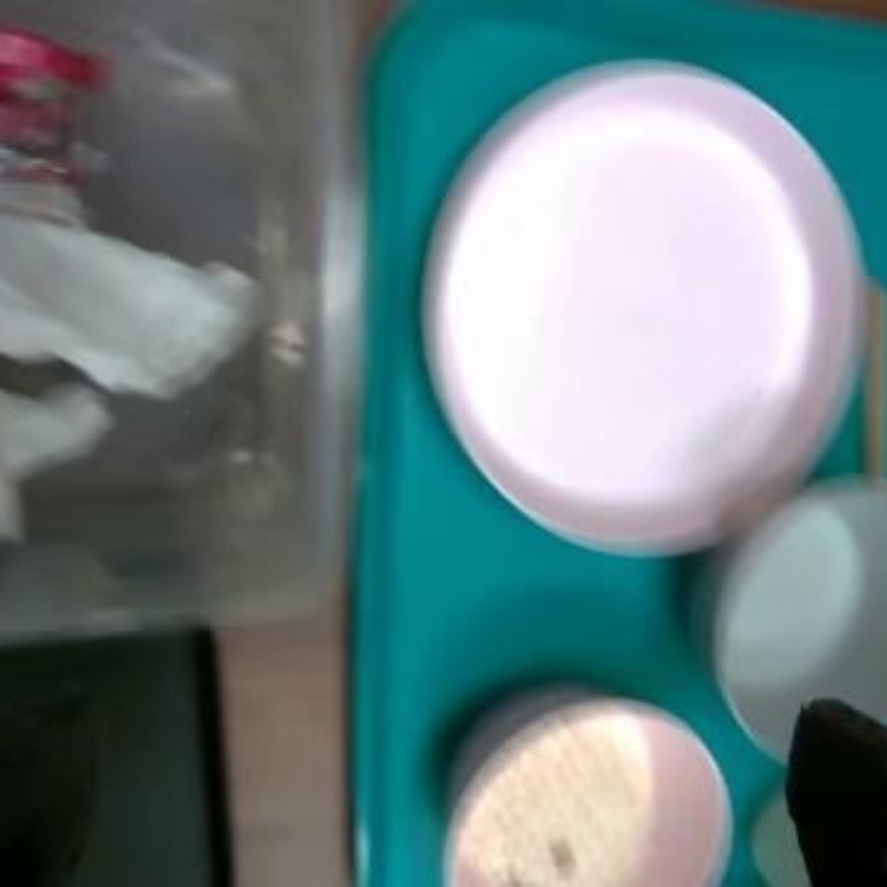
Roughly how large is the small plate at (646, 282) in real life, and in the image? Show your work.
Actual size ≈ 19.1 cm
Opposite edges: (621, 550), (666, 65)
Size in the image = √((666 − 621)² + (550 − 65)²) = 487 px
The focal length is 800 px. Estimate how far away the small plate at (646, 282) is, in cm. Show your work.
Depth = focal length × actual size ÷ size in the image = 800 × 19.1 ÷ 487 = 31.4 cm
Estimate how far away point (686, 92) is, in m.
0.31
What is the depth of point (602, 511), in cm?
33.7
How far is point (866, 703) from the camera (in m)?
0.36
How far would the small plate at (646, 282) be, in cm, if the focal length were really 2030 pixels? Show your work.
Depth = focal length × actual size ÷ size in the image = 2030 × 19.1 ÷ 487 = 79.6 cm
